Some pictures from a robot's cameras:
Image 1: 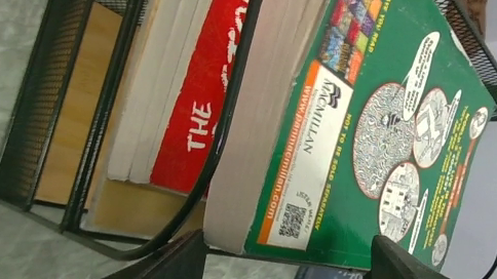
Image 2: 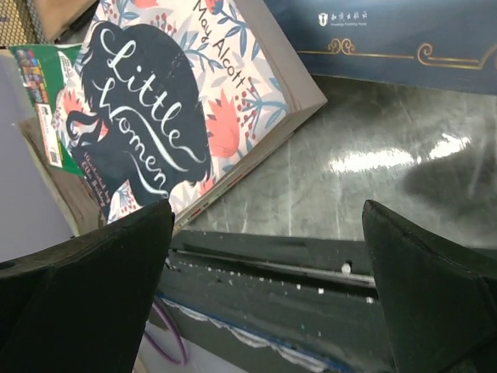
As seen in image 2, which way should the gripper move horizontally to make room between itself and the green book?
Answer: right
